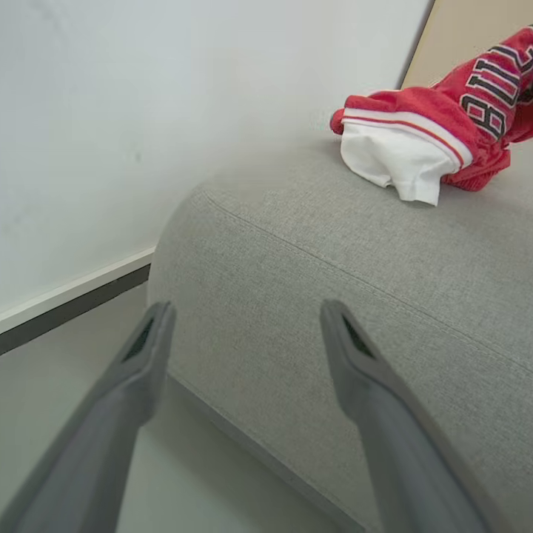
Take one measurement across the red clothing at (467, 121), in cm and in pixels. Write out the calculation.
True size: about 12.1 cm
Edge pixels: (448, 73), (491, 179)
Size in the image = sqrt((491 - 448)^2 + (179 - 73)^2) = 114 px
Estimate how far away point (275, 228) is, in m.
0.323
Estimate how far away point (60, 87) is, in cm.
42.6
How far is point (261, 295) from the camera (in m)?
0.318
